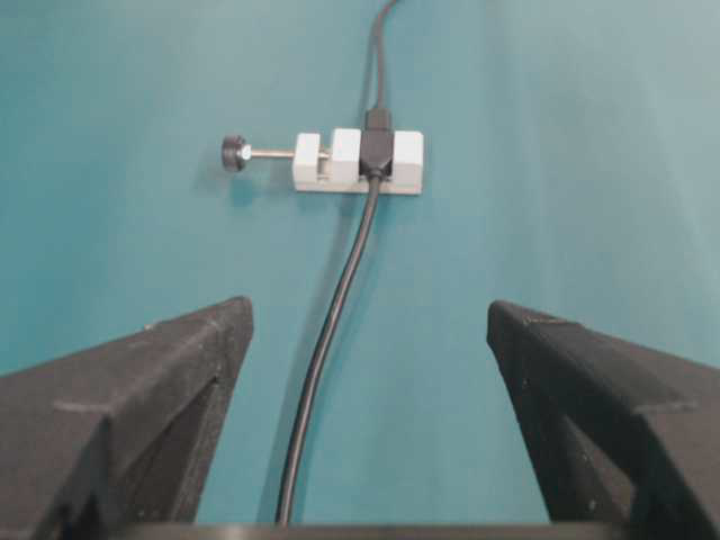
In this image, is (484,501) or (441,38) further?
(441,38)

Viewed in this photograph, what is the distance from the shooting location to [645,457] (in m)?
0.083

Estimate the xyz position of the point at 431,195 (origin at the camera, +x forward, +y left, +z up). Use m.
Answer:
(0.382, -0.043, 0.038)

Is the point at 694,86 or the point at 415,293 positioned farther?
the point at 694,86

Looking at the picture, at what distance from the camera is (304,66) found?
0.453 m

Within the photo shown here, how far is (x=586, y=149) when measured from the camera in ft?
1.325

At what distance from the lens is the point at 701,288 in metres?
0.344

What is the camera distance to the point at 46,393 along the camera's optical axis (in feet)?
0.283

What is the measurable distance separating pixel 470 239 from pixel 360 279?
62 millimetres

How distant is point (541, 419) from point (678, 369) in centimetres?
3.8

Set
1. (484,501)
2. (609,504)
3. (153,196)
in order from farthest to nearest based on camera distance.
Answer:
(153,196), (484,501), (609,504)

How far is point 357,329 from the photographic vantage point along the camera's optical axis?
1.084ft

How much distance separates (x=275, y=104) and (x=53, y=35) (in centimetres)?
17.1

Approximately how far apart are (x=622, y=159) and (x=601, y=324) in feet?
0.380

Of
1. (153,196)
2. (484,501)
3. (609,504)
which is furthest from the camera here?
(153,196)

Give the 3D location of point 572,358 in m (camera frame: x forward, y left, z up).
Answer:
(0.106, -0.033, -0.014)

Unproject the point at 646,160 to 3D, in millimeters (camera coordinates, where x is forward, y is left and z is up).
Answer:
(398, -165, 59)

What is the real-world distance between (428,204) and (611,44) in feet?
0.632

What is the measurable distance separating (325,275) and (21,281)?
0.489ft

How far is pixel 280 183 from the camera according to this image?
389 millimetres

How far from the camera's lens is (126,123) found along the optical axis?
42.1 cm

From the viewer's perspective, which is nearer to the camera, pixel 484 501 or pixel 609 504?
pixel 609 504

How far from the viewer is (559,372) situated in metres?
0.111
